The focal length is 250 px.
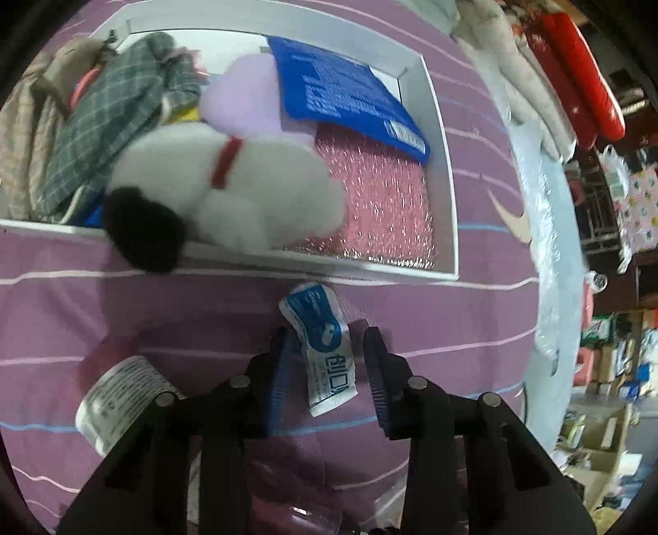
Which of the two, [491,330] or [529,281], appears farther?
[529,281]

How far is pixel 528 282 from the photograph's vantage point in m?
0.17

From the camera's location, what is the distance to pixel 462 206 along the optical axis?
0.543 ft

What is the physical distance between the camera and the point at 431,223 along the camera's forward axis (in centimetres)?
13.2

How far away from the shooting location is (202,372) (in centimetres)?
10.0

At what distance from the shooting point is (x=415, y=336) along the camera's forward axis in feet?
0.46

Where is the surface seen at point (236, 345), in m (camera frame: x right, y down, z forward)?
(-0.041, 0.034, 0.107)

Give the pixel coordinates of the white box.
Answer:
[448, 206]

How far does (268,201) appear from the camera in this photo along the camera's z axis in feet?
0.21

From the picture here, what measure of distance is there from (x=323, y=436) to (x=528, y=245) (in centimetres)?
23.7

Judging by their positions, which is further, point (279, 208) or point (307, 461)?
point (307, 461)

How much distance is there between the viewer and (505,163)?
0.609ft

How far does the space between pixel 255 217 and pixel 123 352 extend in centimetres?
9.4

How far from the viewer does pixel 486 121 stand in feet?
0.59

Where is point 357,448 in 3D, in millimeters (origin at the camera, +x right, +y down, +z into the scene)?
(18, 100, 117)

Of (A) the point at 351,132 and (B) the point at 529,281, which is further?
(B) the point at 529,281

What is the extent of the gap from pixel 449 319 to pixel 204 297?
14.3 cm

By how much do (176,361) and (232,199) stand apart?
81mm
